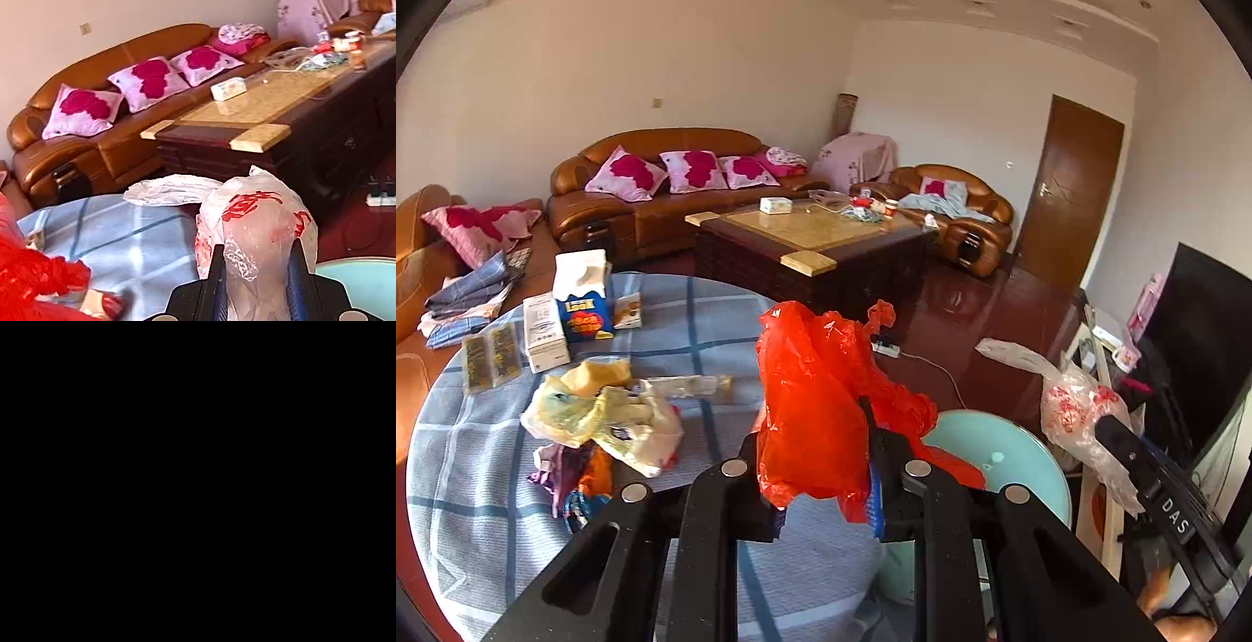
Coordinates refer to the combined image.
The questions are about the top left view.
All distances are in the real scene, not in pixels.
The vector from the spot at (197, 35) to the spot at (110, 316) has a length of 301 cm.
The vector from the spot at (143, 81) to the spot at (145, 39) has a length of 57 cm.
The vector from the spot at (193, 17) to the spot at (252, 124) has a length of 252 cm.
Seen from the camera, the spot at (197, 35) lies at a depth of 307 cm.
